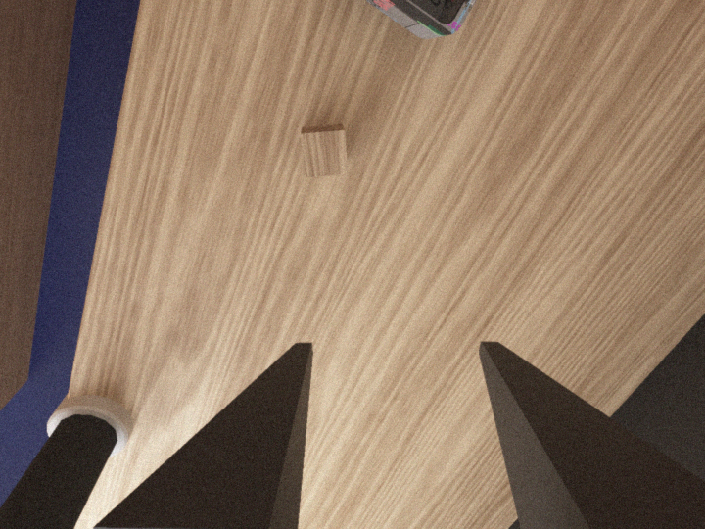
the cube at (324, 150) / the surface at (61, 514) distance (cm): 41.5
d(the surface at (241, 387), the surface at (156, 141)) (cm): 29.5
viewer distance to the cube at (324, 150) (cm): 34.8
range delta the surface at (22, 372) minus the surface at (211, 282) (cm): 74.0
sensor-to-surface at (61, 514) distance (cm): 38.5
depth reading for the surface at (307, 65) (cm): 35.1
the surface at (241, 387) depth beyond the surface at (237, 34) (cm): 16.5
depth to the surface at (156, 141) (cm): 36.9
